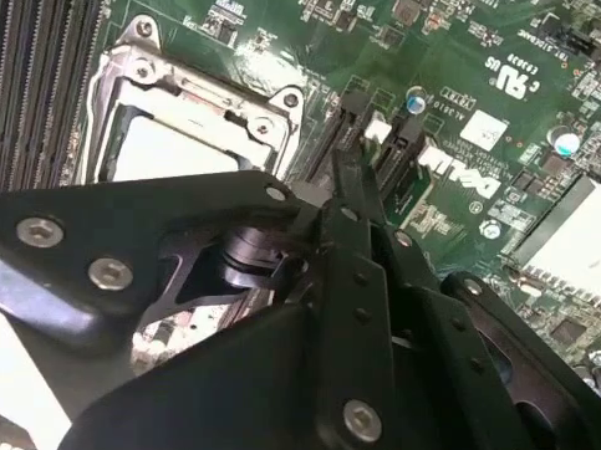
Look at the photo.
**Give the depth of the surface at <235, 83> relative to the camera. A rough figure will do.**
I'd estimate 175mm.

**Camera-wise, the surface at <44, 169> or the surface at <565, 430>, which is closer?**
That's the surface at <565, 430>.

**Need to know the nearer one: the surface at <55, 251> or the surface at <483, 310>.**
The surface at <55, 251> is nearer the lens.

